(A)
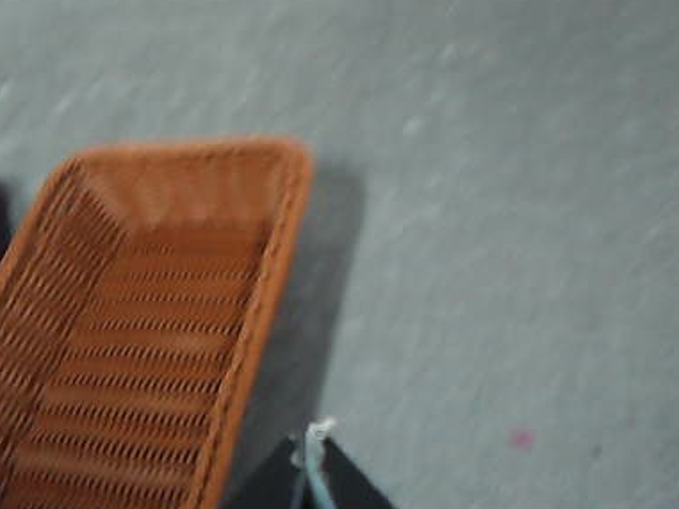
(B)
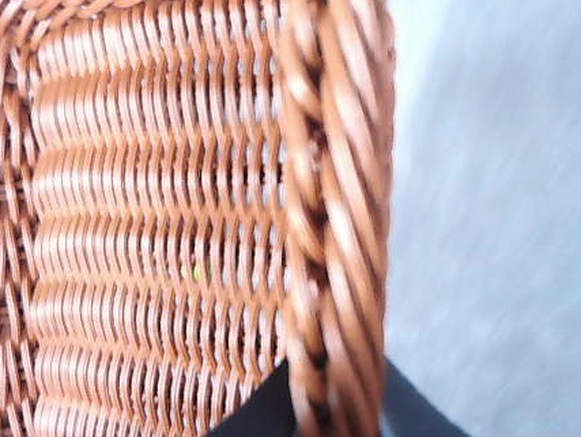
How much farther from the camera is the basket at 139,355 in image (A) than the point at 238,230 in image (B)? 31.7 centimetres.
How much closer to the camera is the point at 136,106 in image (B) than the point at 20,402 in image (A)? 27.8 centimetres.
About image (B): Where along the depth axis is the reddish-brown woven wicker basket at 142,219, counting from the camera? Around 20.6 centimetres.
